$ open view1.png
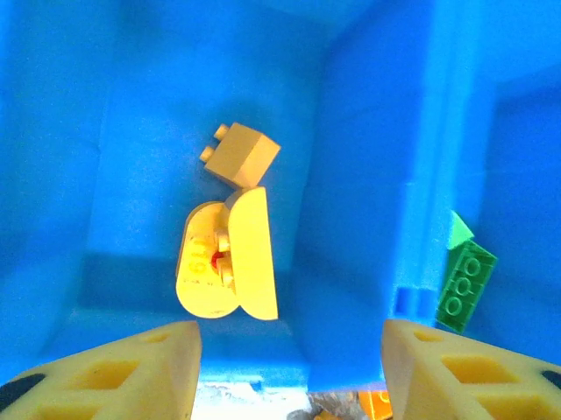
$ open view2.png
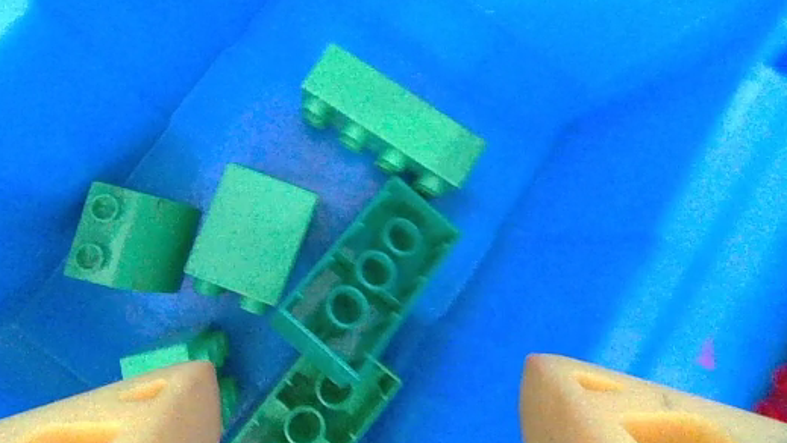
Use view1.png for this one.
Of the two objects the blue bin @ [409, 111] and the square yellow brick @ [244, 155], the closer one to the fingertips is the blue bin.
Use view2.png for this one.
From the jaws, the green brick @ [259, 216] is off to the left as seen in the photo.
